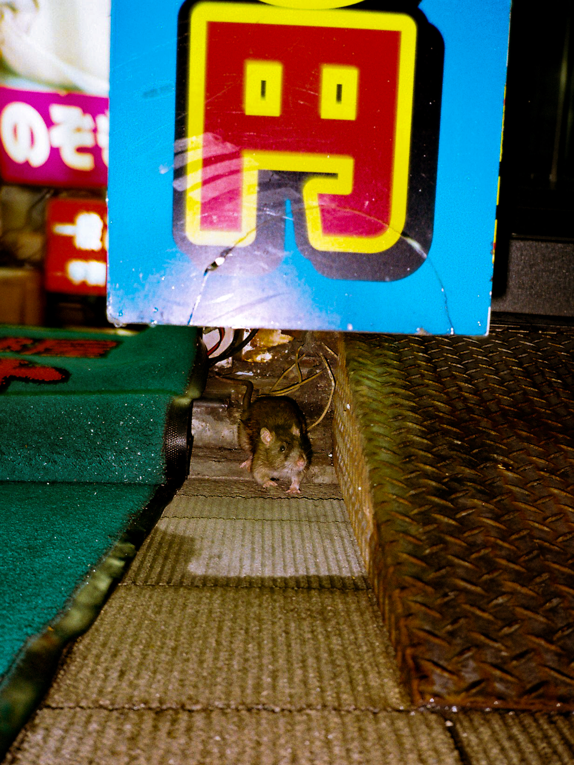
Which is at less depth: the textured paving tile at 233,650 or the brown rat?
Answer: textured paving tile
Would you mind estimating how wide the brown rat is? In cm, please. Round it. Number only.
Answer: 9
